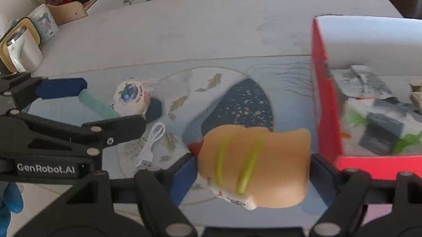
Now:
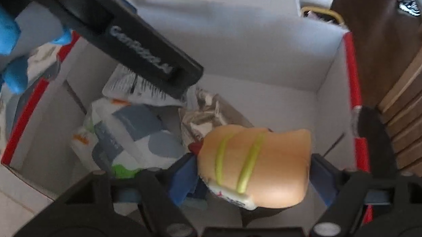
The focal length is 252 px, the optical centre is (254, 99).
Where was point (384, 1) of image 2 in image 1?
[414, 2]
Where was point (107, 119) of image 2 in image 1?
[375, 109]
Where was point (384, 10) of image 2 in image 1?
[416, 11]
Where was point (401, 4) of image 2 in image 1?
out of view
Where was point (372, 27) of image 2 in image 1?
hidden
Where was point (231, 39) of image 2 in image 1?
[411, 45]
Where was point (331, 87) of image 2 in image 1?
out of view
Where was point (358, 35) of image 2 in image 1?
hidden
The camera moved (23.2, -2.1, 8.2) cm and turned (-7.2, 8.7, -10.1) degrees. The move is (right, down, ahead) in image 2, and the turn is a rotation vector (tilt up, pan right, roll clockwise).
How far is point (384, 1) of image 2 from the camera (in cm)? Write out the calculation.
In image 1: (414, 2)
Lens distortion: too large to triangulate
Depth by eye ≈ 204.4 cm
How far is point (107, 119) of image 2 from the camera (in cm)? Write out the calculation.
In image 1: (375, 109)
Lens distortion: too large to triangulate
Depth by eye ≈ 20.3 cm
